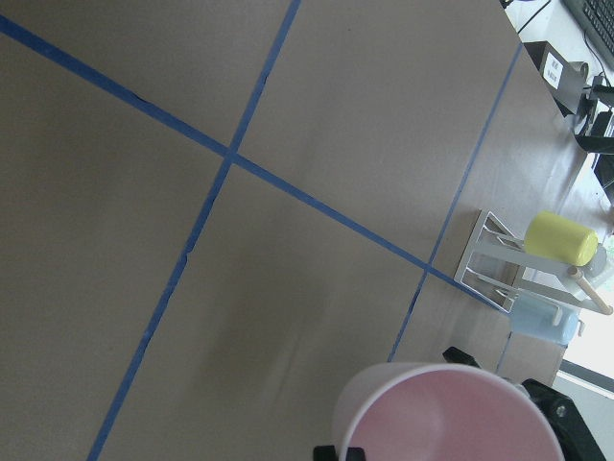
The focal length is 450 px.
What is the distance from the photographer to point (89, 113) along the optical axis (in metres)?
0.342

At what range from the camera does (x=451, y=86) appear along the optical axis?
62.5cm

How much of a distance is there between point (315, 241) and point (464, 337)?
0.445 meters

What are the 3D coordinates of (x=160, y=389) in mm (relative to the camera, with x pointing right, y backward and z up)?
(-143, -435, -152)

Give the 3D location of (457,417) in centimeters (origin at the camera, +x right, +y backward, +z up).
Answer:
(8.0, -23.9, -9.9)

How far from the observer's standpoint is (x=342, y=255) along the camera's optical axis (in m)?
0.561

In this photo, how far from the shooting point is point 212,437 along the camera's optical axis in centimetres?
49.0

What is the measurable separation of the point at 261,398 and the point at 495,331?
573mm

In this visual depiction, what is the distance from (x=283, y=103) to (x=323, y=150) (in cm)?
7.5

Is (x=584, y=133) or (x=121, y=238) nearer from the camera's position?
(x=121, y=238)

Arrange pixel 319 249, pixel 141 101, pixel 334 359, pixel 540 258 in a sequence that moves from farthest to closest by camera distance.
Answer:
pixel 540 258
pixel 334 359
pixel 319 249
pixel 141 101

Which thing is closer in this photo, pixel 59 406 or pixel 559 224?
pixel 59 406

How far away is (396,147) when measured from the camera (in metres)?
0.579

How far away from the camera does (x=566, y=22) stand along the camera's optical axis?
1007mm

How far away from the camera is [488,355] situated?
0.905m

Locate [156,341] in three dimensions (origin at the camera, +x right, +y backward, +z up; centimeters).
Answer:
(-14.2, -42.1, -10.2)

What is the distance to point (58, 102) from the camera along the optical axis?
32.6 centimetres

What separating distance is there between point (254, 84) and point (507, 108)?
1.619ft

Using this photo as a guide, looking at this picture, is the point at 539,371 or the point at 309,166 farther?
the point at 539,371

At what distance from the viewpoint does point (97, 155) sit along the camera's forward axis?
0.352 m

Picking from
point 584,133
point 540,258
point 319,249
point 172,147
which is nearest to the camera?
point 172,147

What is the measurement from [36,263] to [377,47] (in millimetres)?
414

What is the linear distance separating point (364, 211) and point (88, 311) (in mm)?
333
